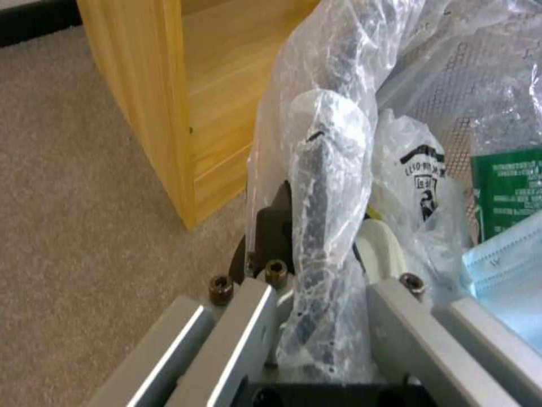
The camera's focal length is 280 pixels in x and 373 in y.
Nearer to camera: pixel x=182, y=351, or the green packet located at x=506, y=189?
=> The closer one is pixel x=182, y=351.
